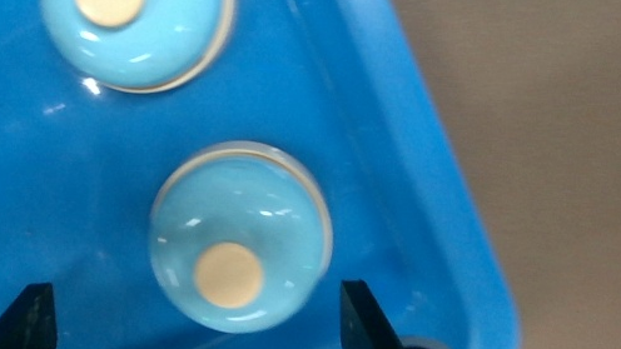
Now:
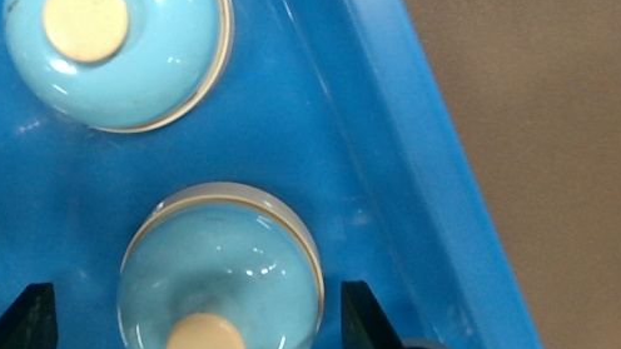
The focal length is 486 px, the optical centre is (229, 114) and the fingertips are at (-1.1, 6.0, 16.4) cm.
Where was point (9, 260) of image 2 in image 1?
[40, 232]
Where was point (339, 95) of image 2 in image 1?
[334, 70]
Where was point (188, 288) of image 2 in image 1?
[213, 223]
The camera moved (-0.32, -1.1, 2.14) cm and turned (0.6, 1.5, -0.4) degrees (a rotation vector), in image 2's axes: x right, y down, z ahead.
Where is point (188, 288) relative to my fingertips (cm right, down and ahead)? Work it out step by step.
In image 1: (213, 223)
Lens distortion: small
Corrected for the turn = (213, 223) rotated by (-0.6, -1.5, 0.4) degrees = (199, 228)
Shift in y = 228 - 288 = -60 px
Pixels from centre = 228 - 114 = 114 px
Depth = (focal length * move down - pixels from centre * move ahead) / shift = (486 * (-1.1) - 114 * 2.14) / (-60) = (-534.6 - 243.96) / (-60) = -778.56 / (-60) = 13.0 cm
Right of the camera = (x - centre x) * depth / focal length = (188 - 229) * 13.0 / 486 = -1.1 cm
Down from the camera = (y - centre y) * depth / focal length = (288 - 114) * 13.0 / 486 = 4.7 cm
Offset = (right, down, depth) - fingertips = (-1.1, 4.7, 13.0) - (-1.1, 6.0, 16.4) = (0.0, -1.3, -3.4) cm
Is that point where the fingertips would close? maybe
